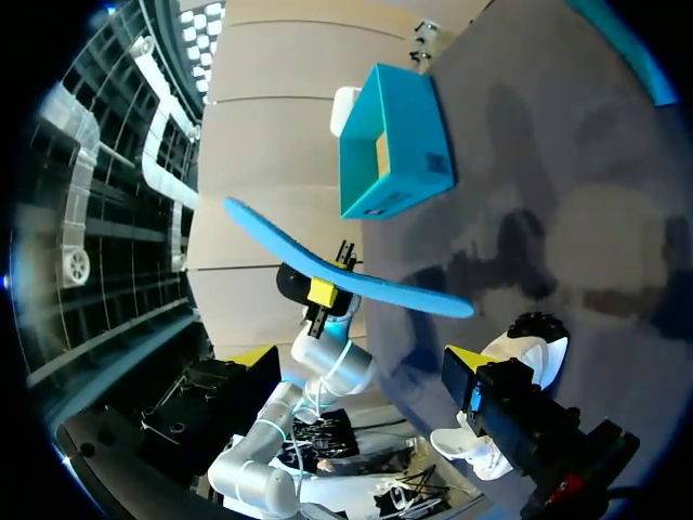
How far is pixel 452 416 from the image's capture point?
0.401 m

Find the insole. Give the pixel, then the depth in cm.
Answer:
[347, 277], 18.2 cm

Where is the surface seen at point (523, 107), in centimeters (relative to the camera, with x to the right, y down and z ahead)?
(23.7, -23.3, 20.8)

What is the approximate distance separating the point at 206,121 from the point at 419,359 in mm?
2150

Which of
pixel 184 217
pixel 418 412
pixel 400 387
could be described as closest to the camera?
pixel 418 412

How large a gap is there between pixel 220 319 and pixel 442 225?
1.826 metres

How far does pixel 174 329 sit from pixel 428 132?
21.523 feet

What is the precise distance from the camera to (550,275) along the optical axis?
0.725 ft

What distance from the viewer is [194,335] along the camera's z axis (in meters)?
5.369

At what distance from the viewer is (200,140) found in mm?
1305

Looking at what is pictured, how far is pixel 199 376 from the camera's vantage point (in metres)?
0.059

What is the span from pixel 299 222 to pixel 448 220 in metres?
1.433

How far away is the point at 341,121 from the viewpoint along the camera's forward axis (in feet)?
4.926

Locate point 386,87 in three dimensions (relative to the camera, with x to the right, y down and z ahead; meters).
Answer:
(0.048, -0.358, 0.351)

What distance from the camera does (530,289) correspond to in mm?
255

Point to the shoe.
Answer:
(518,353)

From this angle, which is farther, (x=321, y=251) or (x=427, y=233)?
(x=321, y=251)

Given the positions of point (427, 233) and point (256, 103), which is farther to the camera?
point (256, 103)

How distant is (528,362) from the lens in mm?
179
